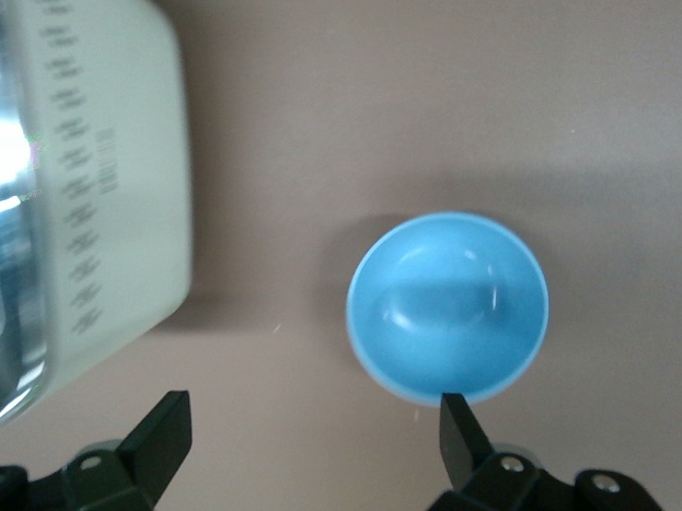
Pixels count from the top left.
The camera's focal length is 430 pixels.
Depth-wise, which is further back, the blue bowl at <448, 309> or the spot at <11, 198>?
the blue bowl at <448, 309>
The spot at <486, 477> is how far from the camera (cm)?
about 10.1 cm
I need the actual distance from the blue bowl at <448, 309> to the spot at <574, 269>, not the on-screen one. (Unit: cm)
about 10.2 cm
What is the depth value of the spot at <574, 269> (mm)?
about 323 mm
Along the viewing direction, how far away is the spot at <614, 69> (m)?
about 0.298 m
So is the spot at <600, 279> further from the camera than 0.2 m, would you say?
yes
